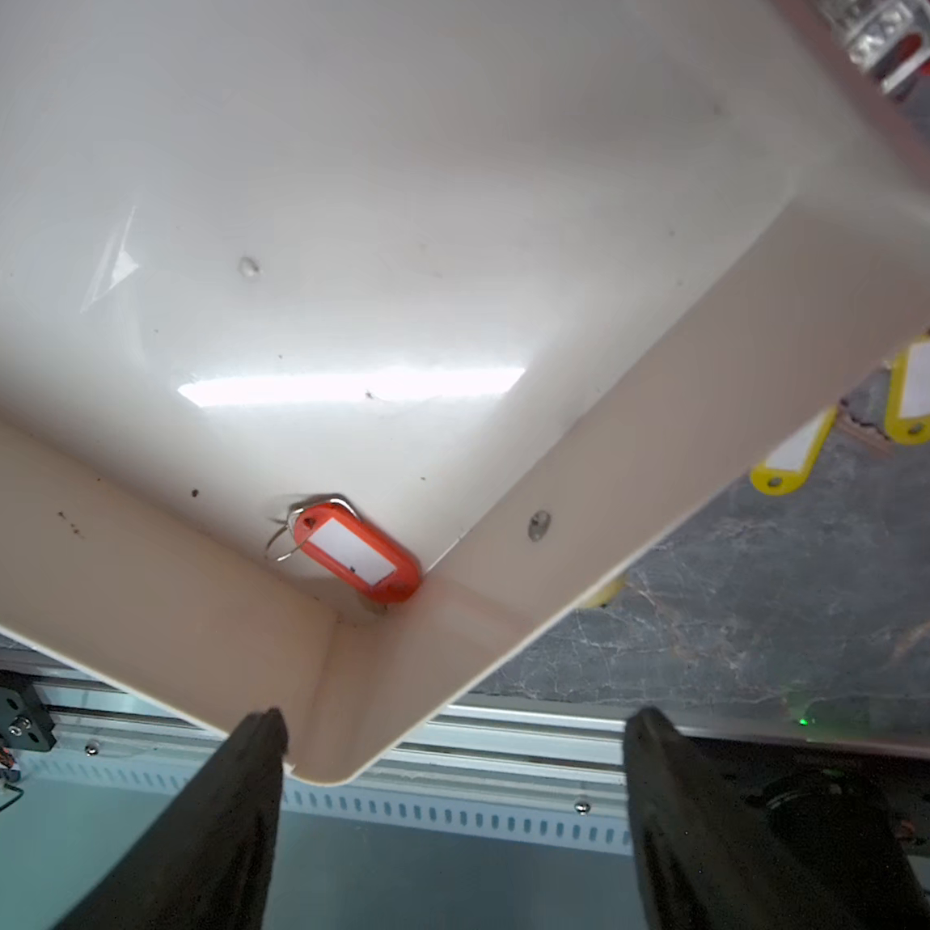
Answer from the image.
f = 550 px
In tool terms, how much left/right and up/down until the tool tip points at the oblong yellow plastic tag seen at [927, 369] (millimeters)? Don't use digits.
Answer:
One hundred seventy-eight millimetres right, eighteen millimetres up.
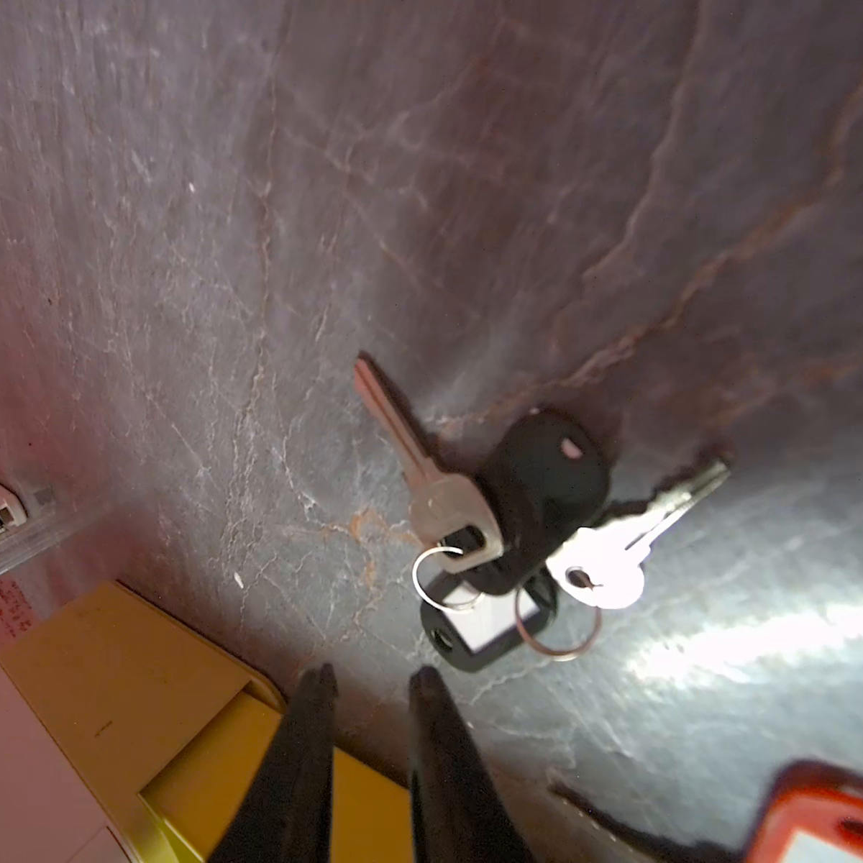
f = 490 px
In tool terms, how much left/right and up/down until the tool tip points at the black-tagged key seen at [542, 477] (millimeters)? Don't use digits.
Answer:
Thirty-five millimetres right, thirty-six millimetres up.
